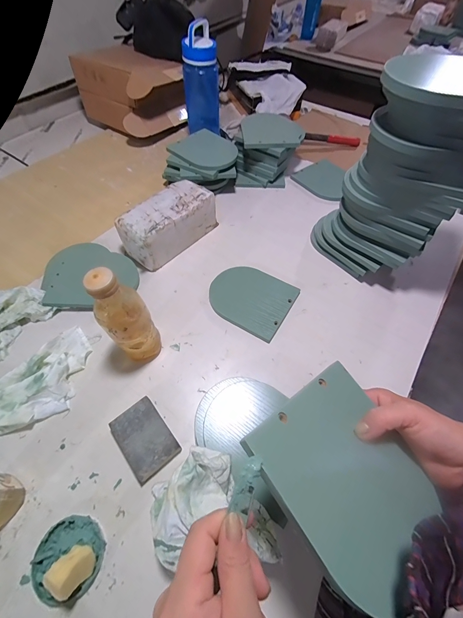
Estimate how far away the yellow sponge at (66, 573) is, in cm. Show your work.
Endpoints: (92, 548), (49, 593)
Physical span ≈ 7.3 cm
Apparent span = √((92 − 49)² + (593 − 548)²) = 62 px
Focal length ≈ 270 px
Depth = focal length × physical span / apparent span = 270 × 7.3 / 62 = 31.8 cm
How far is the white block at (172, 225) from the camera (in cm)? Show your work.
Endpoints: (127, 254), (213, 192)
Physical span ≈ 24.4 cm
Apparent span = √((213 − 127)² + (254 − 192)²) = 106 px
Depth = focal length × physical span / apparent span = 270 × 24.4 / 106 = 62.2 cm
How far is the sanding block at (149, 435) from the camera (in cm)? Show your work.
Endpoints: (124, 411), (162, 468)
Physical span ≈ 10.5 cm
Apparent span = √((162 − 124)² + (468 − 411)²) = 69 px
Depth = focal length × physical span / apparent span = 270 × 10.5 / 69 = 41.1 cm
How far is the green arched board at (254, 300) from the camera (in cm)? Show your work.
Endpoints: (214, 278), (285, 317)
Physical span ≈ 17.0 cm
Apparent span = √((285 − 214)² + (317 − 278)²) = 81 px
Depth = focal length × physical span / apparent span = 270 × 17.0 / 81 = 56.7 cm
